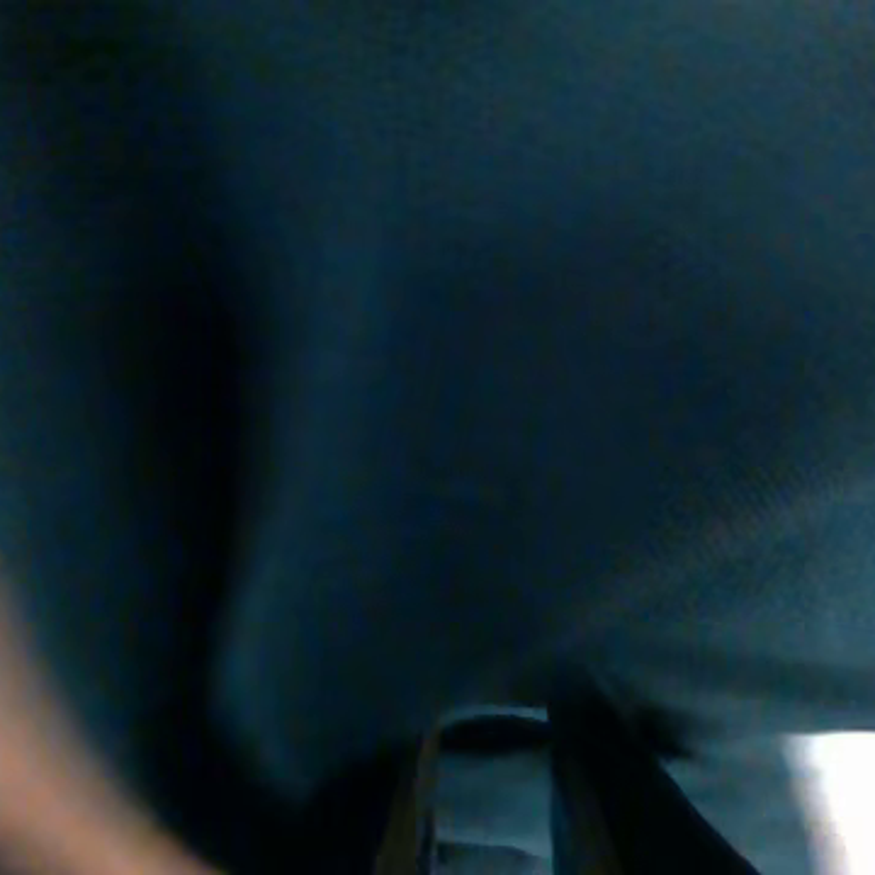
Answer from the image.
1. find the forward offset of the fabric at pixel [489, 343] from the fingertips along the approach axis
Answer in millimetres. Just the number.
52
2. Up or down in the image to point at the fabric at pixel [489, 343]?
up
